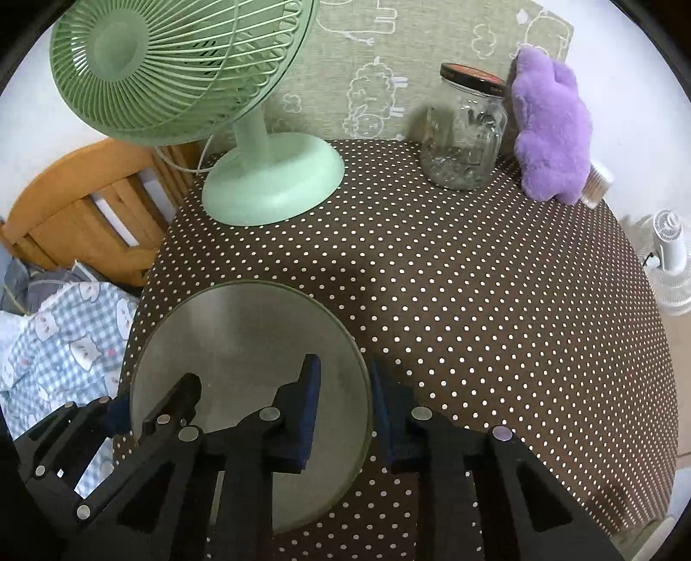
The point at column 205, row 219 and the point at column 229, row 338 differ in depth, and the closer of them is the point at column 229, row 338.
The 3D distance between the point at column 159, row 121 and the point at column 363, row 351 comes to 21.5 centimetres.
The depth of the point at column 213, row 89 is 10.6 centimetres.
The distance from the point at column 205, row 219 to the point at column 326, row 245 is 14.4 centimetres.
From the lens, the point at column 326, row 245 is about 23.2 centimetres away.
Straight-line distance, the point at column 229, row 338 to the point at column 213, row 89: 14.8 centimetres.
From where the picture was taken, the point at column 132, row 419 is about 9.4 centimetres away.
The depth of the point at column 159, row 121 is 11.4 centimetres.
